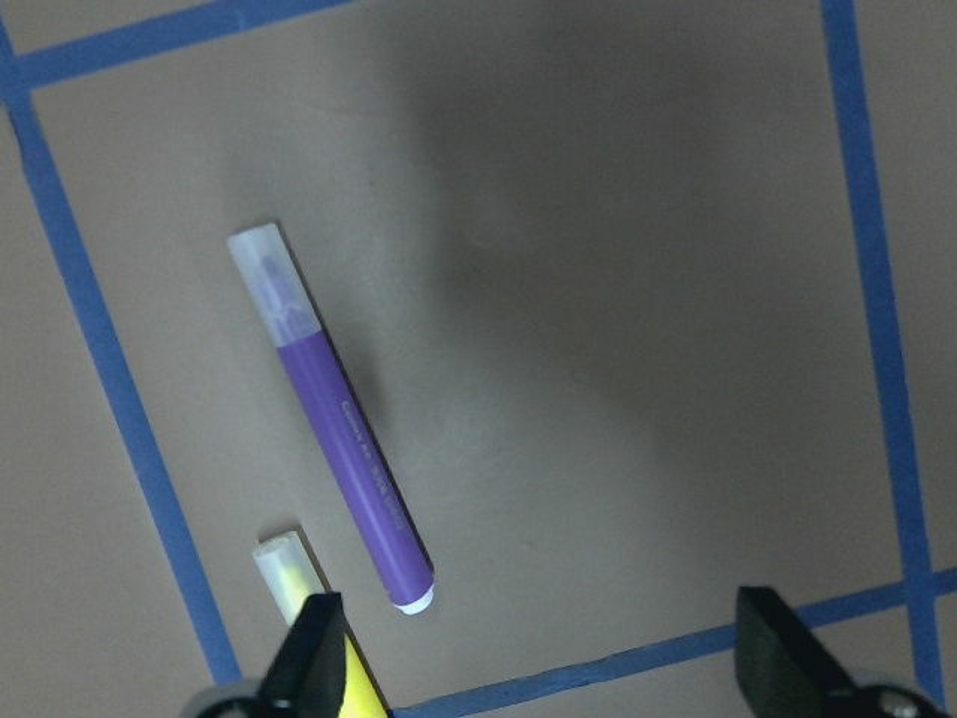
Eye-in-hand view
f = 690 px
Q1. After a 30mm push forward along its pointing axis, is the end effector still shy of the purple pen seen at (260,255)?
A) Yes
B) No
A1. A) Yes

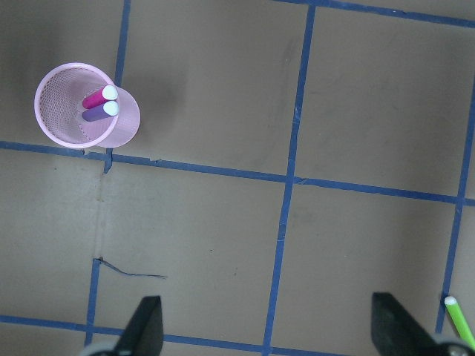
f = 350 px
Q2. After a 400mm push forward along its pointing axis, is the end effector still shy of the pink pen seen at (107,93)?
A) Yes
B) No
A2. B) No

